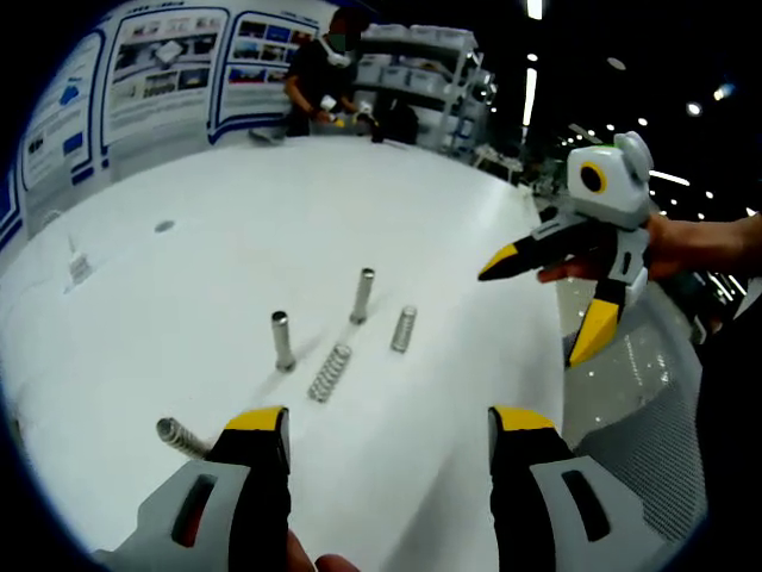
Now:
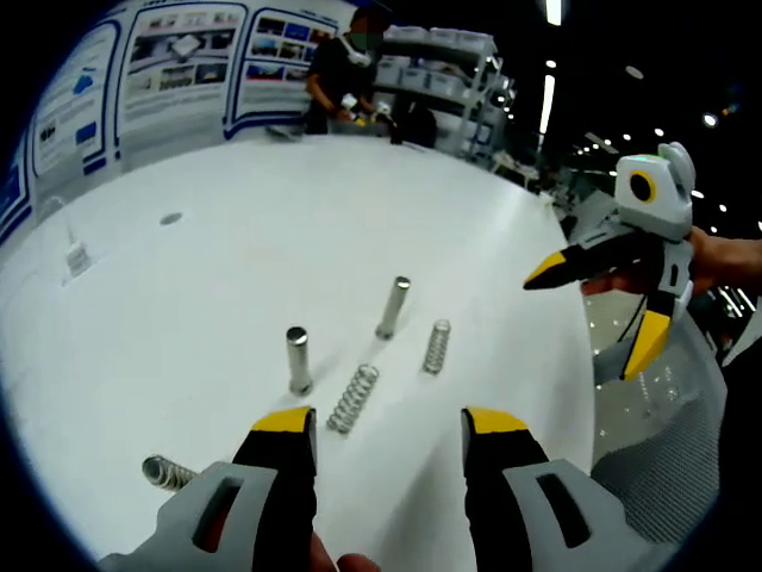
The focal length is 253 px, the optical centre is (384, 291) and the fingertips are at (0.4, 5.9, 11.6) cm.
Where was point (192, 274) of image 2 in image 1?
[188, 275]
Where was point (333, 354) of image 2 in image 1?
[315, 337]
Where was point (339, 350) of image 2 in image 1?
[320, 333]
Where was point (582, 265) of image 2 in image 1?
[535, 255]
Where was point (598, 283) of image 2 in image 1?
[553, 271]
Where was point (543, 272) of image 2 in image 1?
[496, 263]
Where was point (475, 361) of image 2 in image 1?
[442, 343]
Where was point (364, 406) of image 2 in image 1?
[339, 380]
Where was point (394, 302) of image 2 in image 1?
[363, 290]
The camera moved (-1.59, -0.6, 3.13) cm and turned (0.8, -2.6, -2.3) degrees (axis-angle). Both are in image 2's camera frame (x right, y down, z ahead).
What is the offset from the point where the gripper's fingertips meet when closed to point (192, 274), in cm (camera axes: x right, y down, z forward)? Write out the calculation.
Same point in image 1: (188, 275)
Lens distortion: too large to triangulate
Estimated depth ≈ 20.5 cm
Right of the camera ≈ -19.8 cm
Down from the camera ≈ -1.8 cm
Offset = (right, down, depth) - fingertips = (-19.8, -1.8, 20.5) - (0.4, 5.9, 11.6) = (-20.2, -7.7, 8.9) cm
Would the fingertips close on that exact spot? no
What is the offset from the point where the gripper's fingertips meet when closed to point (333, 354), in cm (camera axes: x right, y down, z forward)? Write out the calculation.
Same point in image 1: (315, 337)
Lens distortion: small
Without the rotation = (315, 337) rotated by (-0.8, 2.6, 2.3) degrees = (325, 338)
Disparity in y = 338 - 354 = -16 px
Pixels from centre = 338 - 291 = 47 px
Depth = (focal length · move down - pixels from centre · move ahead) / disparity = (253 · (-0.6) - 47 · 3.13) / (-16) = (-151.8 - 147.11) / (-16) = -298.91 / (-16) = 18.7 cm
Right of the camera ≈ -3.9 cm
Down from the camera ≈ 4.8 cm
Offset = (right, down, depth) - fingertips = (-3.9, 4.8, 18.7) - (0.4, 5.9, 11.6) = (-4.3, -1.1, 7.1) cm
Would the fingertips close on that exact spot? no
